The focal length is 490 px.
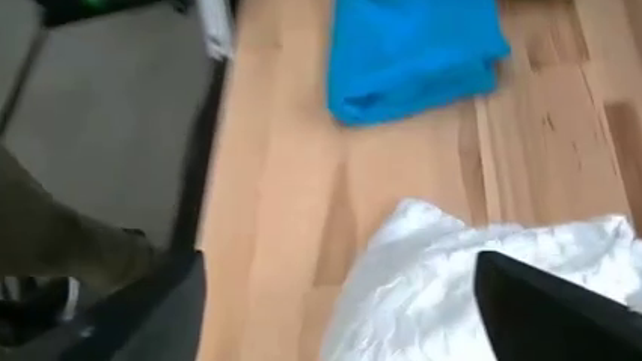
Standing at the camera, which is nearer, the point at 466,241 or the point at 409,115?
the point at 466,241

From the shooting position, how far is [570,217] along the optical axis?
0.339 meters

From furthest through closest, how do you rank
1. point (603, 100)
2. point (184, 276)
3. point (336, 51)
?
point (336, 51)
point (603, 100)
point (184, 276)

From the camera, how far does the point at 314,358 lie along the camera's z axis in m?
0.341

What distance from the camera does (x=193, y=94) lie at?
1.692ft

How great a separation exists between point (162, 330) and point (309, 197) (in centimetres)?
33.2

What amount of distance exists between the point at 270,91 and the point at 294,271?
192 mm

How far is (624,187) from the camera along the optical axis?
1.110ft

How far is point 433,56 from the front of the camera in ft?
1.316

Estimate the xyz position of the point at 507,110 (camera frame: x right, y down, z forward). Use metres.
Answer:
(0.147, -0.055, 0.395)

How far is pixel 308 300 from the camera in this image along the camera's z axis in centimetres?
36.4

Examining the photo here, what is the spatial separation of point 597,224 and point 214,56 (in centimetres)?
40.7

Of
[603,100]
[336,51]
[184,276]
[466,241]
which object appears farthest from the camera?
[336,51]

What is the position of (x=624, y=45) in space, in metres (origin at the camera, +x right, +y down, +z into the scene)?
(0.237, -0.106, 0.392)

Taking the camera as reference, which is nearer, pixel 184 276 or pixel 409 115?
pixel 184 276

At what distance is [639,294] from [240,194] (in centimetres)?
29.7

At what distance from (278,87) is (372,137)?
4.69 inches

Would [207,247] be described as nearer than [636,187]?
No

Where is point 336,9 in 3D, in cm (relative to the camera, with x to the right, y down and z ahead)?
(1.5, -16.5, 47.7)

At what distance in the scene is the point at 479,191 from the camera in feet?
1.204

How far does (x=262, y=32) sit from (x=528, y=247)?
0.370 meters

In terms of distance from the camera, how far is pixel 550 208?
346 millimetres

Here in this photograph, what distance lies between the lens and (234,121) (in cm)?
47.9
